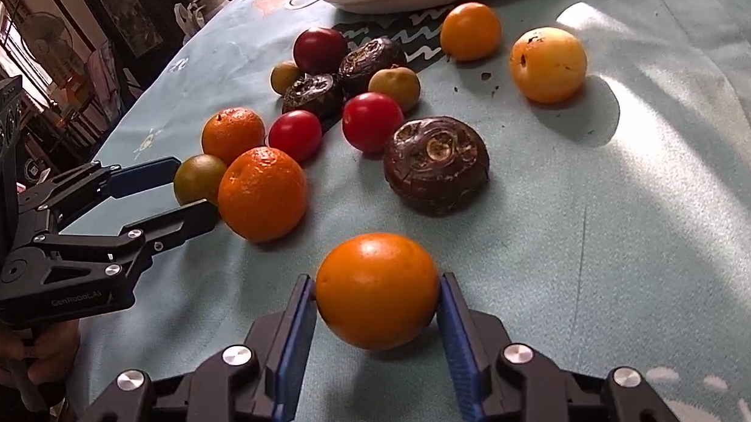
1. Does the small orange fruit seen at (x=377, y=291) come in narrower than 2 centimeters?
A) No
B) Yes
A
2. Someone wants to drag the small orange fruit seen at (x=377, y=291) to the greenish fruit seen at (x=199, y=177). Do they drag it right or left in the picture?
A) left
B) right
A
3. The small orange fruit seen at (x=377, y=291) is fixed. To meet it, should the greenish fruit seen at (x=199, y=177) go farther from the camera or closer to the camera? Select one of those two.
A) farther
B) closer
B
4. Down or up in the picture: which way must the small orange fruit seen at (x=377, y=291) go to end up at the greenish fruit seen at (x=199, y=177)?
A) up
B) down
A
